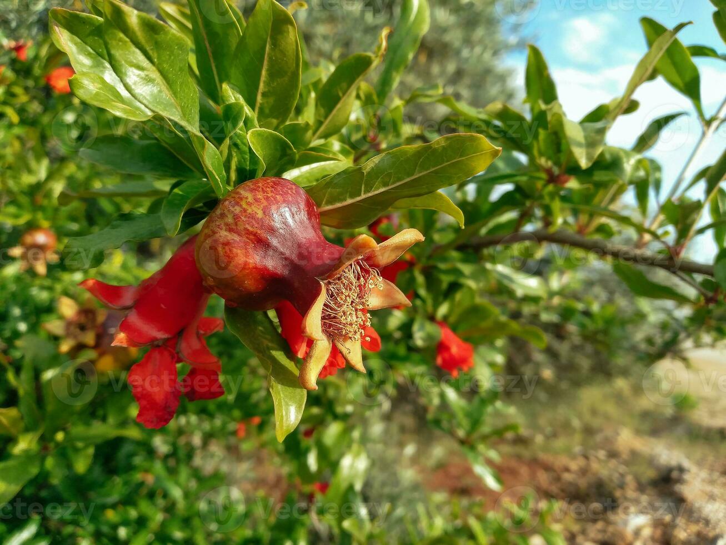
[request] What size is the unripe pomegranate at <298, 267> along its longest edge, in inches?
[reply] Maybe 2.4 in.
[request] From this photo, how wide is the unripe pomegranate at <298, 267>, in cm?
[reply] About 2.9 cm.
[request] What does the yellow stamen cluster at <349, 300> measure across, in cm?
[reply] Close to 1.3 cm.
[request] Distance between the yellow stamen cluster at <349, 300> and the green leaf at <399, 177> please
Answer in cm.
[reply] approx 3.9 cm
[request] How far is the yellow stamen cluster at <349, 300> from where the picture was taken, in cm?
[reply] I'd estimate 16.1 cm.
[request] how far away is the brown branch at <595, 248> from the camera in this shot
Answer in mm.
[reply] Roughly 259 mm from the viewpoint.
